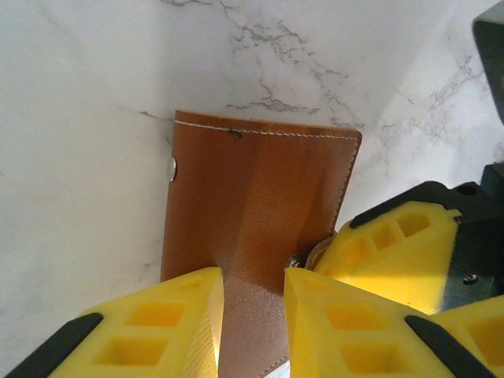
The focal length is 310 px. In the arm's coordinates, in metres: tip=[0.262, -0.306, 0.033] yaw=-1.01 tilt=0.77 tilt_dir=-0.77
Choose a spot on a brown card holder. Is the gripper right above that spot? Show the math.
Brown card holder: at (257, 188)
Going straight down, the gripper lands at: (234, 270)
Offset right in the image ~ 0.008 m
Offset up in the image ~ 0.028 m
Image right, in the arm's axes = (cos(yaw), sin(yaw)) = (cos(-1.01), sin(-1.01)) = (0.532, -0.847)
Image up, in the arm's axes = (-sin(yaw), cos(yaw)) = (0.847, 0.532)
Move = offset right * image right + offset up * image up = 0.008 * (0.532, -0.847) + 0.028 * (0.847, 0.532) = (0.028, 0.008) m
Target = tip + move = (0.262, -0.306) + (0.028, 0.008) = (0.290, -0.298) m
Distance to move = sqrt(0.028**2 + 0.008**2) = 0.029 m
Lined up (within 0.02 m)? 0.029 >= 0.02, so no
